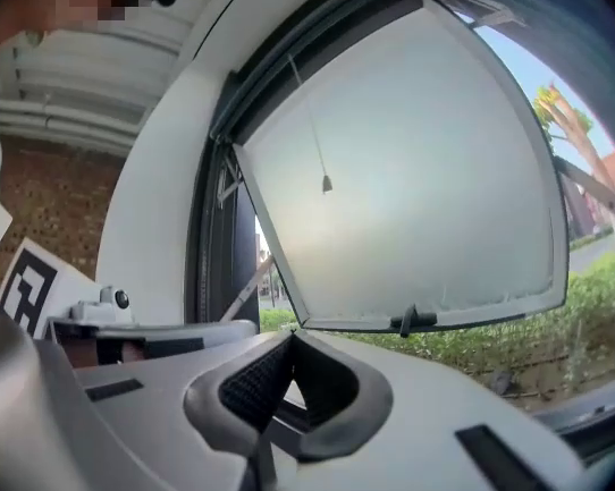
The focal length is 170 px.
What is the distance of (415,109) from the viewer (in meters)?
0.285

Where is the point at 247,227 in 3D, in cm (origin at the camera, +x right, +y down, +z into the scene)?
(-20.9, -6.4, 57.7)

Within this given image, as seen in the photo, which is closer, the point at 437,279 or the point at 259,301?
the point at 437,279

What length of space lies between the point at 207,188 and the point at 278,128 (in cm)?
30.4

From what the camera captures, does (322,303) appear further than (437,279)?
Yes

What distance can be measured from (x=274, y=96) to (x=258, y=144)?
0.602 ft

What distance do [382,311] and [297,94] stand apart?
68.4cm

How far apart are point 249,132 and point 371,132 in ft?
1.394

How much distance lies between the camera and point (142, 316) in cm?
31.0

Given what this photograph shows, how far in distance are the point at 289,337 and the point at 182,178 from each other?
62.1cm

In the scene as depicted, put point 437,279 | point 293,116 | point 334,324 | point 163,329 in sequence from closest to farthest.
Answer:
point 163,329 → point 437,279 → point 293,116 → point 334,324

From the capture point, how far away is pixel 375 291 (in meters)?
0.449

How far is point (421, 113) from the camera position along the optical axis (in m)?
0.283

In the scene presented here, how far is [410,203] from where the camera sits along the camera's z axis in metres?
0.353

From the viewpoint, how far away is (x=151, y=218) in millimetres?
381

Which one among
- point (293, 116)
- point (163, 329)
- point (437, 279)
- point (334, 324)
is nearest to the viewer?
point (163, 329)

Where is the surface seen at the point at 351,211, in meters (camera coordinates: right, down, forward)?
(0.115, -0.089, 0.439)

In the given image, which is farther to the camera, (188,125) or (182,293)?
(188,125)

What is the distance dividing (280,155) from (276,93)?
0.196 metres

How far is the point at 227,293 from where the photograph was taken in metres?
0.455

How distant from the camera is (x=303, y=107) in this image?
16.83 inches

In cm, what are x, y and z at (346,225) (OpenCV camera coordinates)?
(10.5, -5.5, 45.5)

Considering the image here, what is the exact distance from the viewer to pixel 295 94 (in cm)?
42.5
